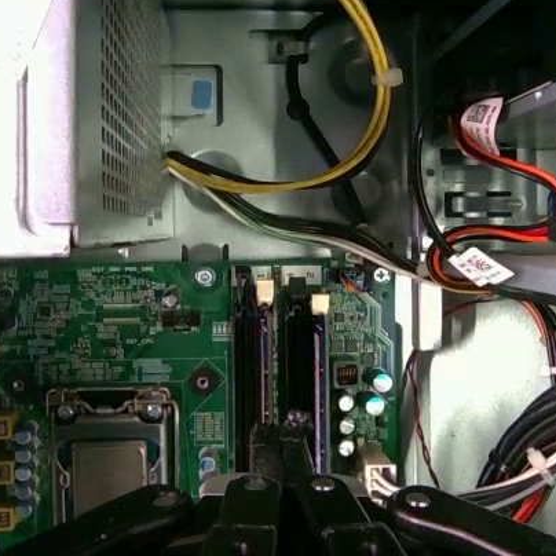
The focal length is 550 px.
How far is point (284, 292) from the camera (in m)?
0.222
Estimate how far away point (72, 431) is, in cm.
21.7
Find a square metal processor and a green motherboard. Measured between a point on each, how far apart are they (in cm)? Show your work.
Square metal processor: pixel (110, 469), depth ~ 21.7 cm
Green motherboard: pixel (15, 394), depth ~ 22.2 cm
Offset across the image ~ 4.9 cm
Depth offset = 22.2 - 21.7 = 0.5 cm
Total distance = sqrt(offset across the image**2 + depth offset**2) = sqrt(4.9**2 + 0.5**2) = 4.9 cm
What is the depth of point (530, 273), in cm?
14.6
